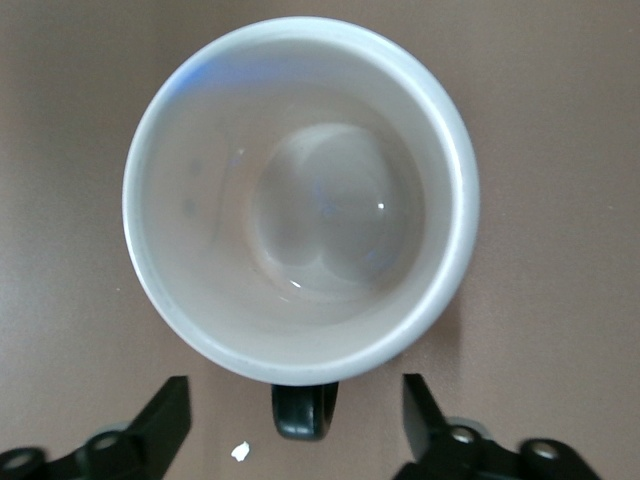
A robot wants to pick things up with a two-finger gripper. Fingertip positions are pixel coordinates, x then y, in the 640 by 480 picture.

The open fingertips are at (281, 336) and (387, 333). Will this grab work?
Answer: No

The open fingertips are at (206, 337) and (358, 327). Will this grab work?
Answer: No

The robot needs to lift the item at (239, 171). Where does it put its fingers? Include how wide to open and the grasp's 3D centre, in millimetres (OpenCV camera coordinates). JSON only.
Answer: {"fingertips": [[336, 421], [340, 237]], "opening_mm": 62, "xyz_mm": [5, 29, 127]}

